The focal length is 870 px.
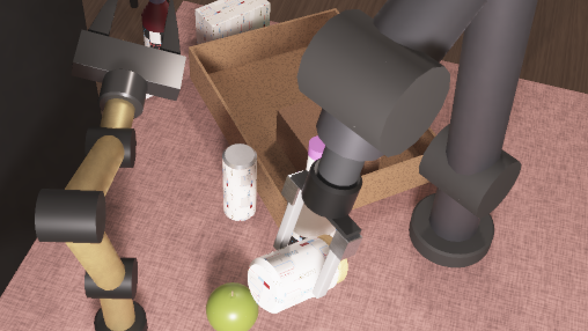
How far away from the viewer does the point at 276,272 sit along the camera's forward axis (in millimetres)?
991

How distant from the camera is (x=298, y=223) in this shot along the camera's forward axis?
1188 millimetres

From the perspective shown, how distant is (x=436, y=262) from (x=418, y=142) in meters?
0.24

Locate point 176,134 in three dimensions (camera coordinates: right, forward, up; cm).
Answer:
(-20.5, 152.7, 5.3)

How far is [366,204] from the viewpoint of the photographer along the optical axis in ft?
4.72

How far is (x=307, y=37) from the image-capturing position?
1681 mm

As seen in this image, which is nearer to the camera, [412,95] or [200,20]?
[412,95]

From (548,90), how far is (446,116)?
0.22 meters

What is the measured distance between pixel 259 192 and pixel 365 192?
0.17 meters

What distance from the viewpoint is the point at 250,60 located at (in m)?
1.66

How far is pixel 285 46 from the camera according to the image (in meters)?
1.67

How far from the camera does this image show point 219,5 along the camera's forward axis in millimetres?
1642

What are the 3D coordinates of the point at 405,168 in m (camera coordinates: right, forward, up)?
(0.183, 1.417, -0.005)

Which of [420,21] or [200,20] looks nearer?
[420,21]

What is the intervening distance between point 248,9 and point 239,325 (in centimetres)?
66.5

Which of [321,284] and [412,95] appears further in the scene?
[321,284]

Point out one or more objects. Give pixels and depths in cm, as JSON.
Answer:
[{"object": "jar", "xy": [291, 273], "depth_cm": 99.9}, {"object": "can", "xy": [240, 182], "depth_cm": 132.9}, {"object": "box", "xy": [232, 15], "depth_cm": 162.4}]

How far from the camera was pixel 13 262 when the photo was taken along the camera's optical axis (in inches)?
72.75
